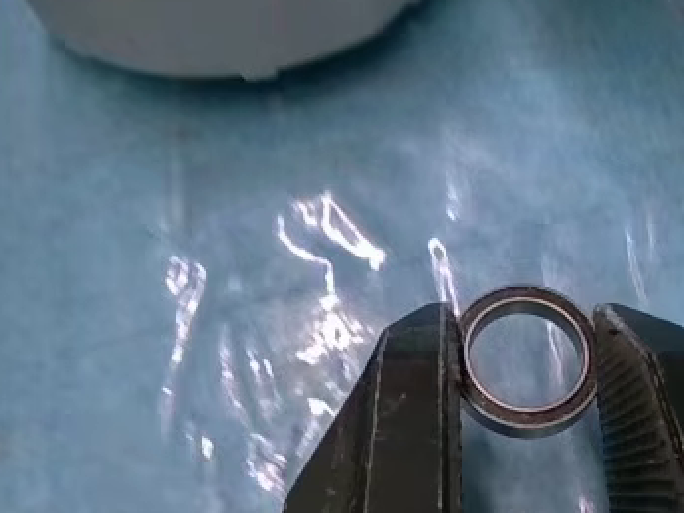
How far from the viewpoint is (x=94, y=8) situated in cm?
13.5

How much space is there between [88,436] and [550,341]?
72 mm

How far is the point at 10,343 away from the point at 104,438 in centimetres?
2.5

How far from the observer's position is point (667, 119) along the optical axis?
139 millimetres

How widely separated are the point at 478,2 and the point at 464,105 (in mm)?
28

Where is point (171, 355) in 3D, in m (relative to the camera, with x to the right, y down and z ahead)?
(-0.027, 0.016, 0.130)

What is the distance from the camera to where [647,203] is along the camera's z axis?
130 mm

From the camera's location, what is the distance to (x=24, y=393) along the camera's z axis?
0.429ft

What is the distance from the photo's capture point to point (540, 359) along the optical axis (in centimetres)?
11.7

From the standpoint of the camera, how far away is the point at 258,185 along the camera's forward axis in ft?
0.473

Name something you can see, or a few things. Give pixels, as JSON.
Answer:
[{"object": "small dark ring", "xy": [526, 359]}]

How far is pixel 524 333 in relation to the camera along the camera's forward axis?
0.120 metres

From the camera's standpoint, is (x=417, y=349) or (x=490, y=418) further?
(x=490, y=418)

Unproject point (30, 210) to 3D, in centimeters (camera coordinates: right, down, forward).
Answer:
(-5.5, -0.8, 14.8)

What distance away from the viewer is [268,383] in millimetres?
124

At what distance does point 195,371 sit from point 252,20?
0.190 feet

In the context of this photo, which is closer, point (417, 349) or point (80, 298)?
point (417, 349)
